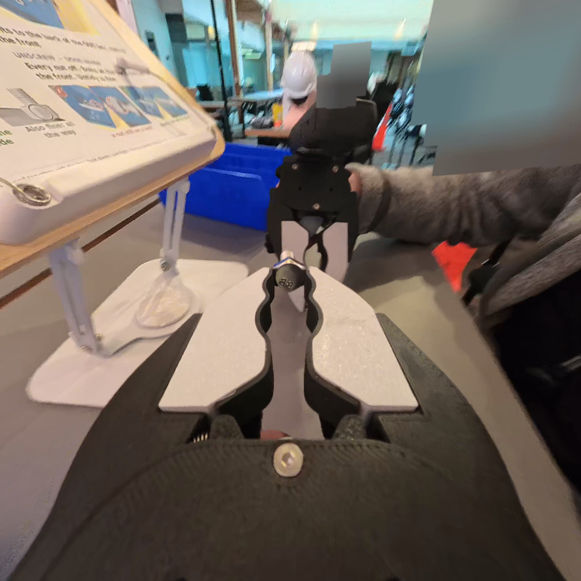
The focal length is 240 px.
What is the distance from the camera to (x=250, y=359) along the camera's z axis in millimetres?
75

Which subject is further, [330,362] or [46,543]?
[330,362]

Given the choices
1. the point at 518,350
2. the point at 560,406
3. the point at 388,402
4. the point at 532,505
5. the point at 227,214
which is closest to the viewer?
the point at 388,402

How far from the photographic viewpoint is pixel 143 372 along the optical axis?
71 mm

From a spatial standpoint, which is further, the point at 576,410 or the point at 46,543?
the point at 576,410

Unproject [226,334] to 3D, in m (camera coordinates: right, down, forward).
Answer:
(-0.022, 0.015, 0.084)

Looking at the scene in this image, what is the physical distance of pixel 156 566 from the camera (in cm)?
3.7

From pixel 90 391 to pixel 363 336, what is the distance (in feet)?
0.85

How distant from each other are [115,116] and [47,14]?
9.1 cm

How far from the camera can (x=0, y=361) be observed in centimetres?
24.5

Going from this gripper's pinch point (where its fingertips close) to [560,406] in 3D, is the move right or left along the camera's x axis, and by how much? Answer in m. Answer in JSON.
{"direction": "right", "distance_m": 0.241}

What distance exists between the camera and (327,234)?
24.4 cm

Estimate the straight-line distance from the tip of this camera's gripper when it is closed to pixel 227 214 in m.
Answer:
0.38

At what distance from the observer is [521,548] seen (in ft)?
0.14

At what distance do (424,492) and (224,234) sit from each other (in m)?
0.46

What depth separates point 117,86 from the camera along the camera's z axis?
0.21 metres

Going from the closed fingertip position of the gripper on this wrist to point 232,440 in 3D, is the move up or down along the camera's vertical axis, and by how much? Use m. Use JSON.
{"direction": "down", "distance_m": 0.042}

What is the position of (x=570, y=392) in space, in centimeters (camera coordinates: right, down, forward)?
(24.8, 9.0, 21.6)

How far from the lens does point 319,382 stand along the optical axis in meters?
0.07

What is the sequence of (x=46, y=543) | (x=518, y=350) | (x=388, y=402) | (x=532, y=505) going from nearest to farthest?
1. (x=46, y=543)
2. (x=388, y=402)
3. (x=532, y=505)
4. (x=518, y=350)

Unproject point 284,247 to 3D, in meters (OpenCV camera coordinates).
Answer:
(-0.006, -0.042, 0.238)

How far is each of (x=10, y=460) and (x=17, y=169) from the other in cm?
20.9

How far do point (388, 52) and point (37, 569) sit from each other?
23.852 feet

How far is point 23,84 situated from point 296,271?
8.04 inches

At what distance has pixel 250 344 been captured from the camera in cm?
8.0

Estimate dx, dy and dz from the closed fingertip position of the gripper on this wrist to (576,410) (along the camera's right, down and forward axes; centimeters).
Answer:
(24.3, 11.2, 6.5)

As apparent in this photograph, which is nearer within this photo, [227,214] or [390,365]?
[390,365]
